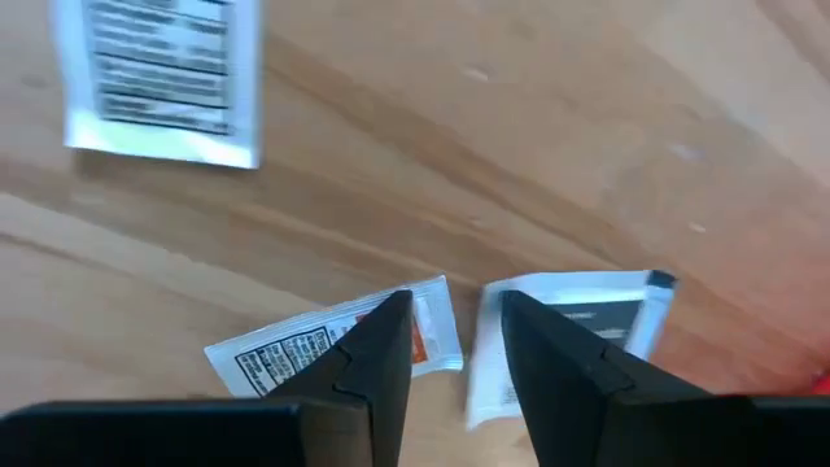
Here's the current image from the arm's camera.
What's the z-distance of the white packet at 160,56 from the camera? Measure in millimetres. 81 mm
The gripper must shift which way to line up with the white packet at 160,56, left or right? Left
